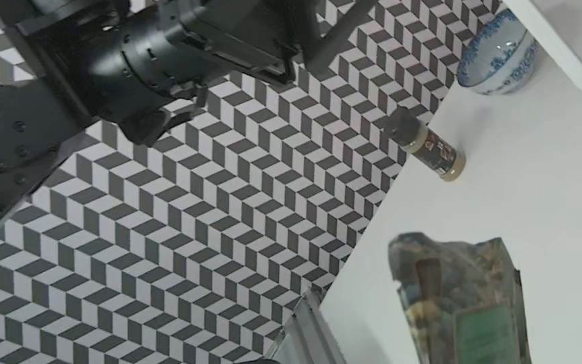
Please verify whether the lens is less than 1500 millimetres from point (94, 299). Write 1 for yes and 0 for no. 1
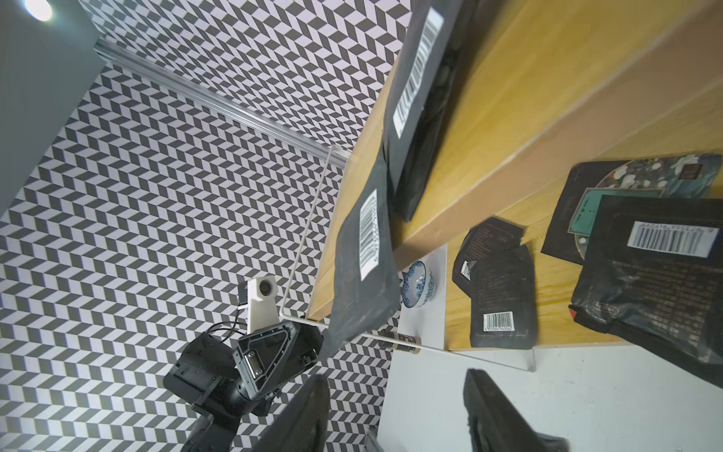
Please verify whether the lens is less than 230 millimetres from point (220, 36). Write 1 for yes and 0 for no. 0
